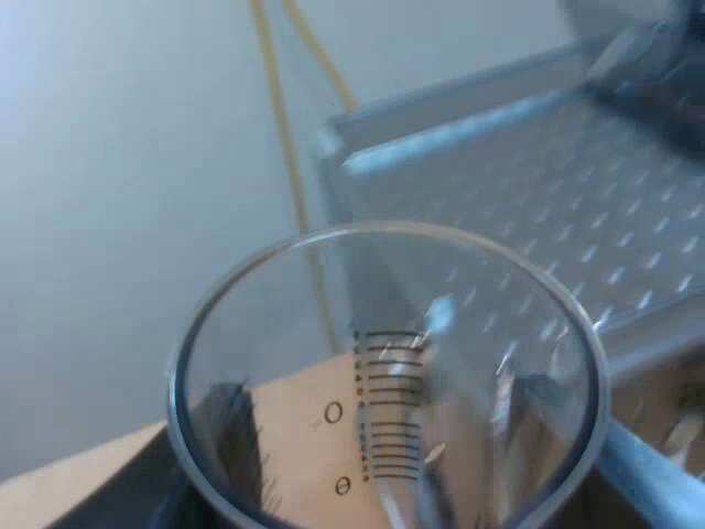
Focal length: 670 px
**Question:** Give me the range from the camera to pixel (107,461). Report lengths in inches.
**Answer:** Approx. 26.4 inches.

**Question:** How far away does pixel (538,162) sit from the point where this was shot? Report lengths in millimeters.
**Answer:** Approx. 351 millimeters.

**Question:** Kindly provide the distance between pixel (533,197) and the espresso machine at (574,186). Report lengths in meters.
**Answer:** Approx. 0.021 meters.

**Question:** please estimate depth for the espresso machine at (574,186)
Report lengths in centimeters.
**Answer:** Approx. 32.6 centimeters.

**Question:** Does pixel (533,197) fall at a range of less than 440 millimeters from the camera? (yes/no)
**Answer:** Yes.

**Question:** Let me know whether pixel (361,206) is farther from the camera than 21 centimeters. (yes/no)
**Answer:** Yes.

